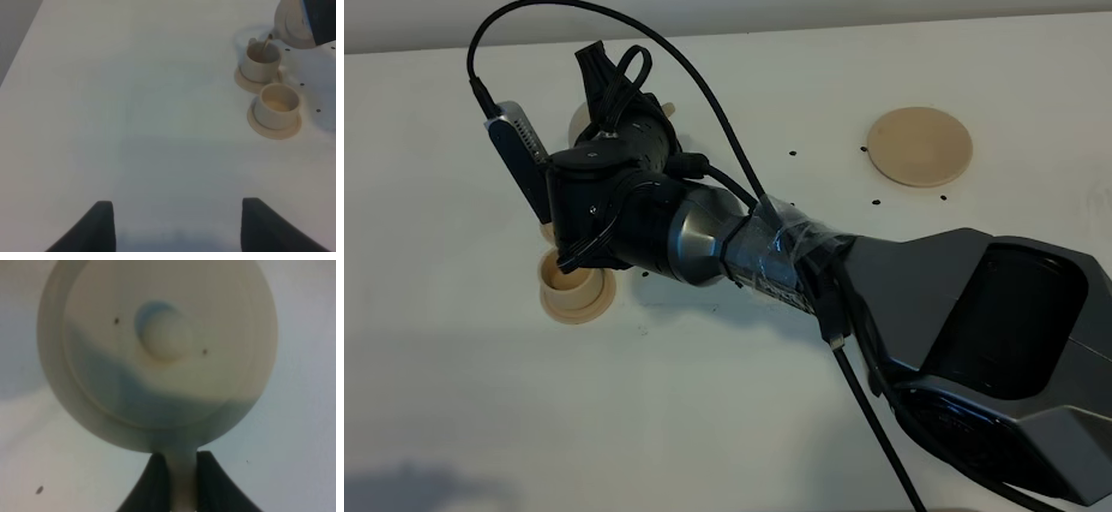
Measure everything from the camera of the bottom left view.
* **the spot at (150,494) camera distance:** 87mm
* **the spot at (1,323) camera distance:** 171mm
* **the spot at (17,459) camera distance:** 233mm
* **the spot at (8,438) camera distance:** 214mm
